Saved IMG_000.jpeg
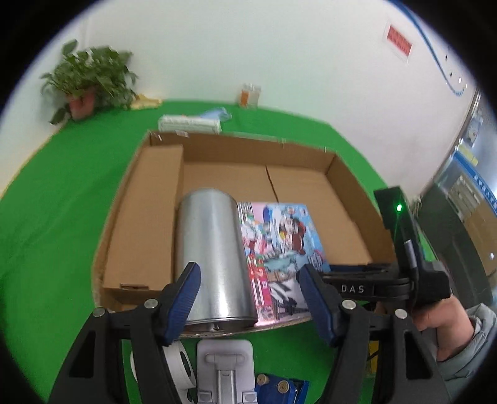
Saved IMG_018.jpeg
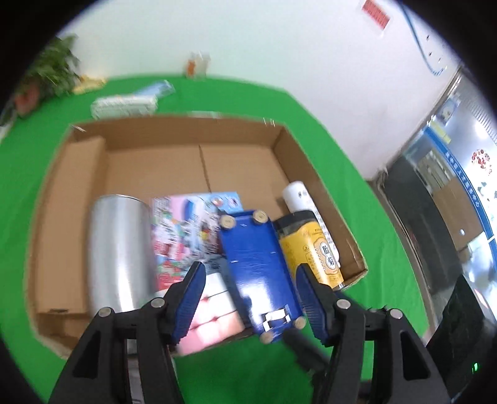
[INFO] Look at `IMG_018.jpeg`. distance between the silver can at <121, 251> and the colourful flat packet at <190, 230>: 4 in
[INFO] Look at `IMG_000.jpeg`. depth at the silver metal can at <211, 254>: 7 in
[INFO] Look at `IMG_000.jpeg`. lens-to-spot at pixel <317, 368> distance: 7 in
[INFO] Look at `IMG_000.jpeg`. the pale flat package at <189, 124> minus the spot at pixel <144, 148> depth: 7 in
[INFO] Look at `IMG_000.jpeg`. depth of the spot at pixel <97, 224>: 10 in
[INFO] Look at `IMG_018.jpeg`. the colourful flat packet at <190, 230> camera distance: 9 in
